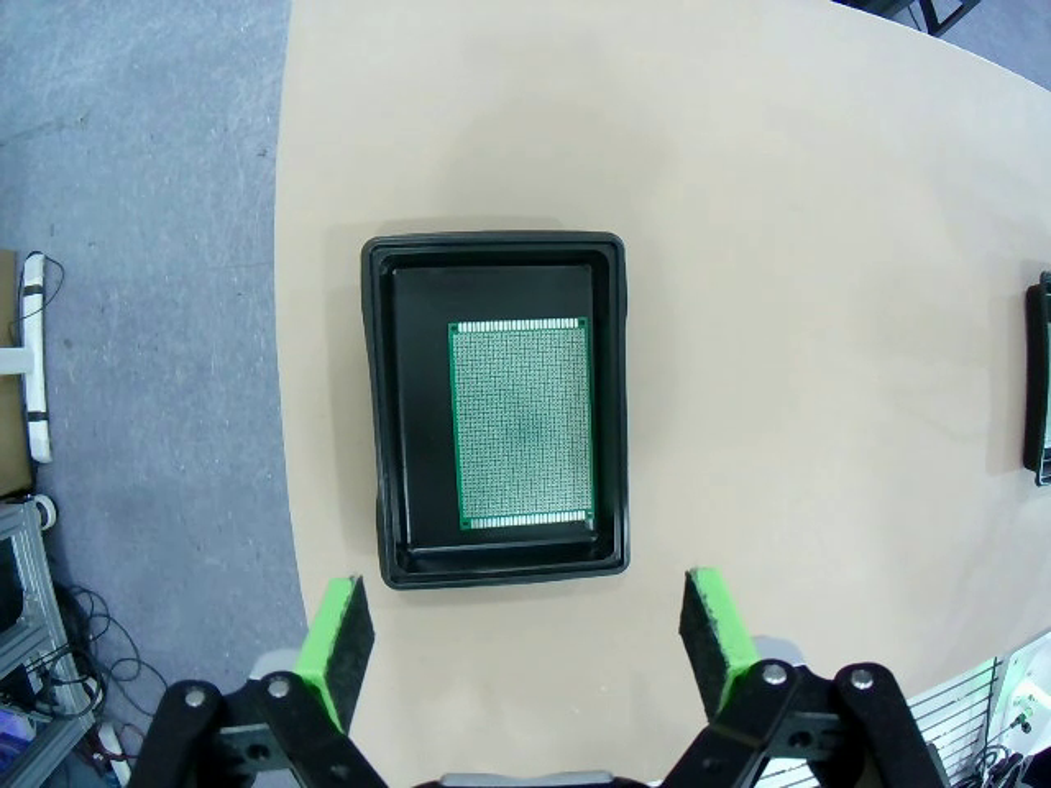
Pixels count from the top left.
- Find the distance between the board at (519, 424) and the camera. [inches]
- 13.3 inches
- What is the real-world size of the board at (519, 424) at its longest? [inches]
- 4.7 inches
- Does the board at (519, 424) stretch wider than 6 inches? (yes/no)
- no
